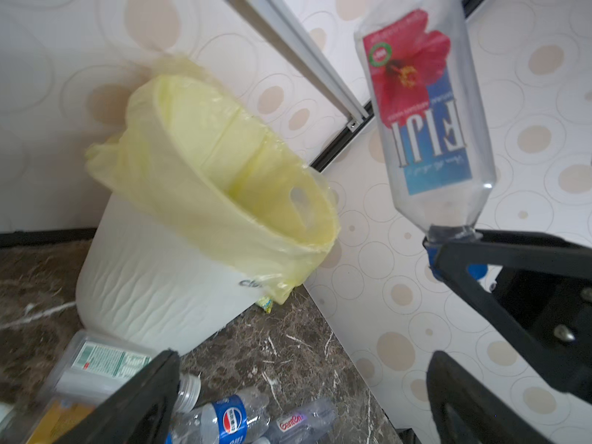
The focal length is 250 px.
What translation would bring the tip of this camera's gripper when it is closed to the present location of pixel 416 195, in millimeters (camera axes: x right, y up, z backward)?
(68, 65, -47)

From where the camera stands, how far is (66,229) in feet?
1.38

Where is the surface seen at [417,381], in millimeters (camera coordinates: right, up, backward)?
(339, -416, -683)

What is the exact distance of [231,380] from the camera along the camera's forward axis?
16.94 inches

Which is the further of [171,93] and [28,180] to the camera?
[28,180]

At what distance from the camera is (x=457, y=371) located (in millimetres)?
79

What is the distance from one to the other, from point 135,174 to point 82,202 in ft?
0.90

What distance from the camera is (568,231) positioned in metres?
0.52

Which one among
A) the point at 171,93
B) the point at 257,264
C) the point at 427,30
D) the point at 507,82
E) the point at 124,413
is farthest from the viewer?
the point at 507,82

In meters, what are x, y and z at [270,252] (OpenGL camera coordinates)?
(-0.023, -0.026, -0.231)

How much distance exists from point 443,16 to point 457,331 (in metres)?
0.71

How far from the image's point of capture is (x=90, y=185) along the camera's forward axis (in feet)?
1.30

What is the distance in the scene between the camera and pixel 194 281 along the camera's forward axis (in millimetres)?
253

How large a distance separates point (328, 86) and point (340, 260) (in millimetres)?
471

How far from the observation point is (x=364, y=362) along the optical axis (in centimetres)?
75.3

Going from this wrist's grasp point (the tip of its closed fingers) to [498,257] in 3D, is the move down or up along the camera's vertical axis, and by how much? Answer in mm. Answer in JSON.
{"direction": "up", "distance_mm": 33}

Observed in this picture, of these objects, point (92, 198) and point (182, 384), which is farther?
point (92, 198)

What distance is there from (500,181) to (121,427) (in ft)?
2.45

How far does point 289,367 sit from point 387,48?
55.5 cm

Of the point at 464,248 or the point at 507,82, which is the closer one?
the point at 464,248

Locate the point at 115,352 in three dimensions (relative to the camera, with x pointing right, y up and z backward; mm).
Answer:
(-210, -142, -296)

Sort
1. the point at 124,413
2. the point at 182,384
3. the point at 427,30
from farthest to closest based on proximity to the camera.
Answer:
the point at 182,384, the point at 427,30, the point at 124,413

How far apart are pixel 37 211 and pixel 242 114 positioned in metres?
0.33

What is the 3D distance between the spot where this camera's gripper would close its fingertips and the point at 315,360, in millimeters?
569

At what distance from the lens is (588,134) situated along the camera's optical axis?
49.8cm

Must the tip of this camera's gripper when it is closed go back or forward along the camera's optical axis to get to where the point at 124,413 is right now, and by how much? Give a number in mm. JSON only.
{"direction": "back", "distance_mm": 28}

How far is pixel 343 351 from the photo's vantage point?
69.5 cm
